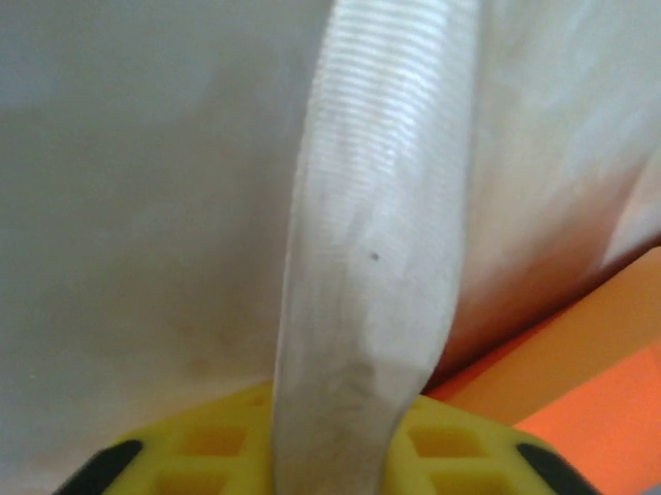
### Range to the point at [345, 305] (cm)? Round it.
7

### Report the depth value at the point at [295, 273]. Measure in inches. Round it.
3

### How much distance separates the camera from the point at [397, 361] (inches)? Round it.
3

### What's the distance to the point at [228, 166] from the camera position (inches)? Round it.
2

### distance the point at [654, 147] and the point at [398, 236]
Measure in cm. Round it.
9

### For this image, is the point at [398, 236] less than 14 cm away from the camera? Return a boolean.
True

